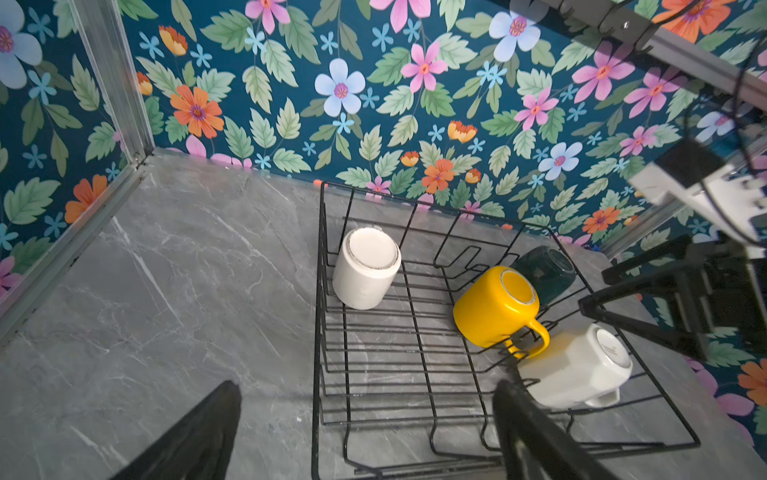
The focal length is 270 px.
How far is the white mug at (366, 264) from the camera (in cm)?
36.1
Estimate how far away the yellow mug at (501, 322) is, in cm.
38.6
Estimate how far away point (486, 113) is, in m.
0.521
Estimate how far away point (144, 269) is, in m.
0.354
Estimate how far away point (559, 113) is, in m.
0.527
